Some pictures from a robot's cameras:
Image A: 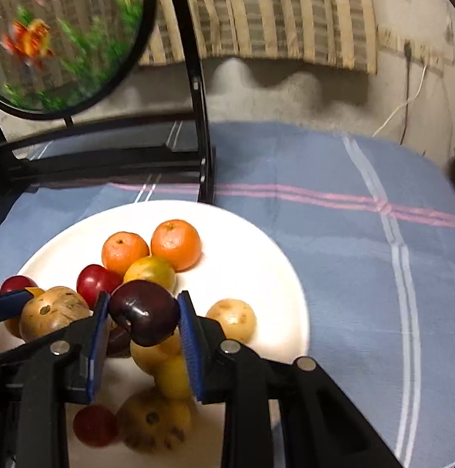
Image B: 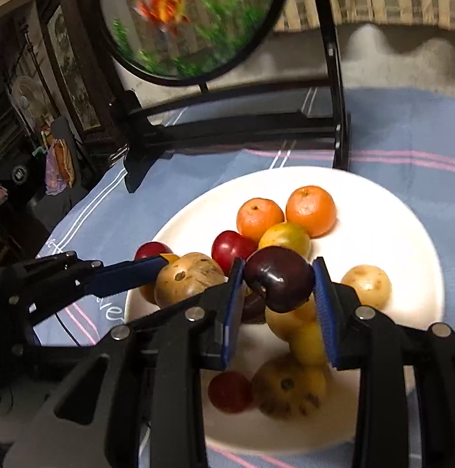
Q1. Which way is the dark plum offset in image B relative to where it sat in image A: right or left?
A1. right

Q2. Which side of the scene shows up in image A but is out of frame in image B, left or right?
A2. right

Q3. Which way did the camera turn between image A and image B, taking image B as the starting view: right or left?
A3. right

